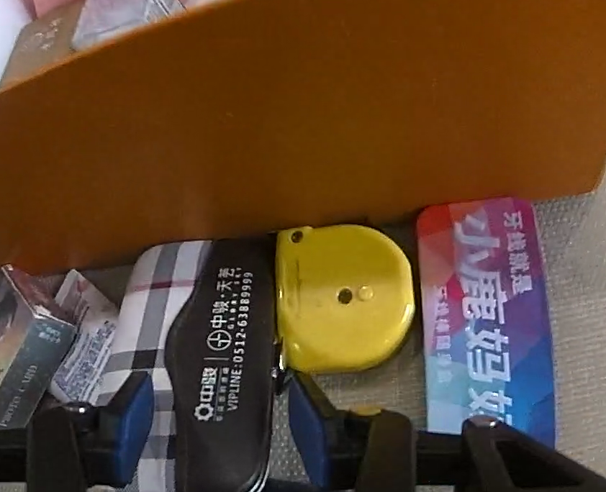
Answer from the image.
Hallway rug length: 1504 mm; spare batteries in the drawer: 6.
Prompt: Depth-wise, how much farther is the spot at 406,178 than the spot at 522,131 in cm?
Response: Estimated 2.3 centimeters.

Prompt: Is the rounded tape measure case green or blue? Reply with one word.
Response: Yellow

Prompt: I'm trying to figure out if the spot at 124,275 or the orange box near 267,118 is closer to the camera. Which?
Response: The nearer one is the orange box near 267,118.

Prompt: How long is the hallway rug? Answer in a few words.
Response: 1504 mm long

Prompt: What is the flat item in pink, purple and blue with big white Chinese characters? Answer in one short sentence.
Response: It looks like a flat pack of dental floss.

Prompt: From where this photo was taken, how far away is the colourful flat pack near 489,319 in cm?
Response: Depth: 16.9 centimeters.

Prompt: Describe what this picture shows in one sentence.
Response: A gripper is reaching towards a row of small items, including a plaid and black pouch, a yellow case and a colourful flat pack, lying beside a large orange-brown box.

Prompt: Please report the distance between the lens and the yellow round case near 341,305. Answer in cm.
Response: That's 18.4 centimeters.

